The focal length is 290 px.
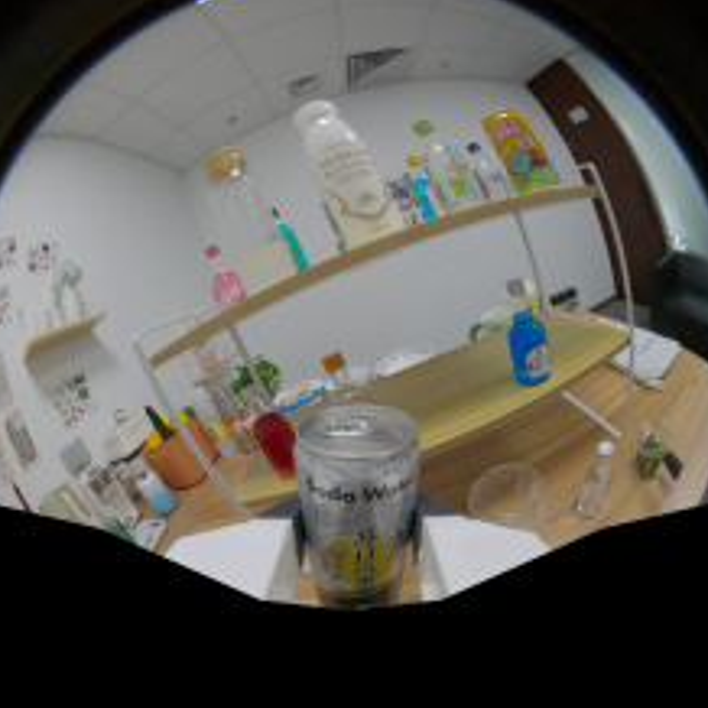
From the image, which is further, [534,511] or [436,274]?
[436,274]

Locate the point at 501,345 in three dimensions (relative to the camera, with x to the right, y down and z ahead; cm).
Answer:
(19.7, -1.1, 34.3)

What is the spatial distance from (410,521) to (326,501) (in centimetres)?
3.9

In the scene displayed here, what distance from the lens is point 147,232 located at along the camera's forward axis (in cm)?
120.2

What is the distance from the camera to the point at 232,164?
186 mm

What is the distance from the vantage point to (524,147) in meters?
0.167

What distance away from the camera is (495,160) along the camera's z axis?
1.679 m

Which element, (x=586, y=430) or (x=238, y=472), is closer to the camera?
(x=586, y=430)

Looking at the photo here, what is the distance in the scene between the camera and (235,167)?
189 mm

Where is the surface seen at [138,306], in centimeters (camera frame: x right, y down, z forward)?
(-102.2, -22.6, 104.2)

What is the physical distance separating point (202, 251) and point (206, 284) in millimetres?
314

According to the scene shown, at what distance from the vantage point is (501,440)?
0.394 meters

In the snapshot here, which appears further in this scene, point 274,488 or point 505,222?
point 505,222

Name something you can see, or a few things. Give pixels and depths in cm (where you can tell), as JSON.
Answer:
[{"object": "clear plastic cup", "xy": [508, 495]}, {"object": "red glass", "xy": [274, 440]}, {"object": "blue bottle", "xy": [531, 349], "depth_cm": 22.0}, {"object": "shelf", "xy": [394, 248], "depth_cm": 18.4}, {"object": "small clear bottle", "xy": [595, 479]}, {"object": "soda can", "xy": [355, 501], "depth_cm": 8.7}]

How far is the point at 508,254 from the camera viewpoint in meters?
1.896

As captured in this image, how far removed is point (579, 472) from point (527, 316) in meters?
0.231

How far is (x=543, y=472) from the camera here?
0.954ft

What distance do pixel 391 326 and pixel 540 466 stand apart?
180.5 centimetres
